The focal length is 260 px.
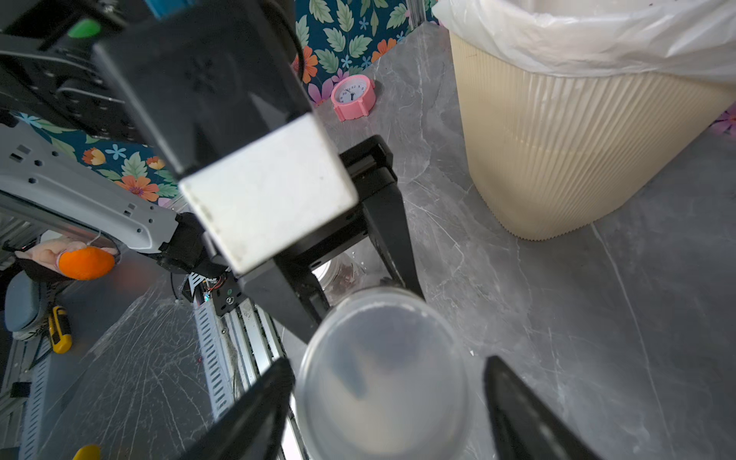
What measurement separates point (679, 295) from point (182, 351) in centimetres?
77.9

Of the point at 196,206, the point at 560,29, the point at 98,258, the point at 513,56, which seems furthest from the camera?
the point at 98,258

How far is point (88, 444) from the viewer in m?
0.465

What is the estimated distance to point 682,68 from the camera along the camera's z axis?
0.145 meters

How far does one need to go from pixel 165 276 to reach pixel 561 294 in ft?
2.588

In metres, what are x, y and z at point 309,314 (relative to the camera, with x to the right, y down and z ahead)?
(-0.036, 0.043, 0.131)

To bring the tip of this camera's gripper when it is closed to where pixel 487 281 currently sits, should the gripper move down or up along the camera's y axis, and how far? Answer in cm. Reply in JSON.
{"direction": "down", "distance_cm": 2.9}

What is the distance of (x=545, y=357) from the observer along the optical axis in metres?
0.325

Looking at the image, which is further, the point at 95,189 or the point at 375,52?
the point at 375,52

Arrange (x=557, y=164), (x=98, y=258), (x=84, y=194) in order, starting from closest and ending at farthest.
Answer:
(x=557, y=164) < (x=84, y=194) < (x=98, y=258)

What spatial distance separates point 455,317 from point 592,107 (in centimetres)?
28.4

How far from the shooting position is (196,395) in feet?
1.457

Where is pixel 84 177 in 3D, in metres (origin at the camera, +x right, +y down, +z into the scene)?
(-0.385, -0.056, 0.335)

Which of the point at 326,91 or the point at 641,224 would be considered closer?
the point at 641,224

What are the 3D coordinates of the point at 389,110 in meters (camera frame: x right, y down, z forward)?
(0.024, -0.260, 0.632)

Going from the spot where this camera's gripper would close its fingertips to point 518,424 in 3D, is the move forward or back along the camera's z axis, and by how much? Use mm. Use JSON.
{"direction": "back", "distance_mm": 26}

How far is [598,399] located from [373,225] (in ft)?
1.148

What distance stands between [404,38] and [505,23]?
74.9 centimetres

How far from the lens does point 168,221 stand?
41.9 centimetres

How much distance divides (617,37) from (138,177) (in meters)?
0.895

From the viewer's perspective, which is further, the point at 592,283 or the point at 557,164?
the point at 592,283

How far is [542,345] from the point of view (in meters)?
0.331

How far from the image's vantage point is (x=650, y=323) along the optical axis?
1.016 ft

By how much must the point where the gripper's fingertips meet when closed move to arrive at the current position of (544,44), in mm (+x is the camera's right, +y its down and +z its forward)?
(97, -151, 59)

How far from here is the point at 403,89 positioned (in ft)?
2.147

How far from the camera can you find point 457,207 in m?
0.456

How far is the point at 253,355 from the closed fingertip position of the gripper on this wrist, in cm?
44.4
